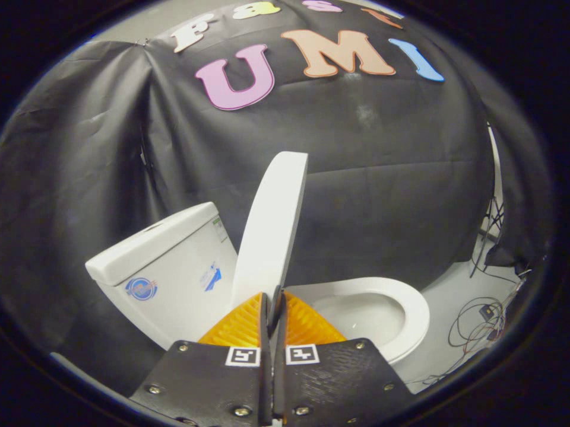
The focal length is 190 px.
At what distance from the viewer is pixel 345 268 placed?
59.9 cm

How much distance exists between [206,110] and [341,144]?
1.553 feet

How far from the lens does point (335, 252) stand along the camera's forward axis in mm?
592

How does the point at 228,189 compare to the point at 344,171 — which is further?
the point at 228,189

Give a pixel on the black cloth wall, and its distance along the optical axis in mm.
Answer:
(362,177), 508 mm

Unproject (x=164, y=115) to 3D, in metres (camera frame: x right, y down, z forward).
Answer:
(-0.459, -0.447, 0.559)

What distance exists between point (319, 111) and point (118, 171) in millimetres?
648

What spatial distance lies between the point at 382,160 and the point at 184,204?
2.174 ft

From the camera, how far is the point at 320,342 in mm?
77

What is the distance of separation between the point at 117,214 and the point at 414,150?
2.962 ft

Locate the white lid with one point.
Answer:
[271, 232]

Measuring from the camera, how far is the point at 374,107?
43.7 cm

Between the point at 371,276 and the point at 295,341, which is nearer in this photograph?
the point at 295,341

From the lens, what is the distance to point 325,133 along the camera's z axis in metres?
0.499

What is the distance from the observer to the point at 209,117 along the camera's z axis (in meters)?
0.559

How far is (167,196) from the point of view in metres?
0.615

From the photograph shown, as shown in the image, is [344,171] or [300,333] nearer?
[300,333]

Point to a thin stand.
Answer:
[490,228]

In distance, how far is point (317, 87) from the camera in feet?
1.499

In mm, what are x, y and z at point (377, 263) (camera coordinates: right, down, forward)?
(307, 181, 568)

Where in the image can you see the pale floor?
(451, 296)
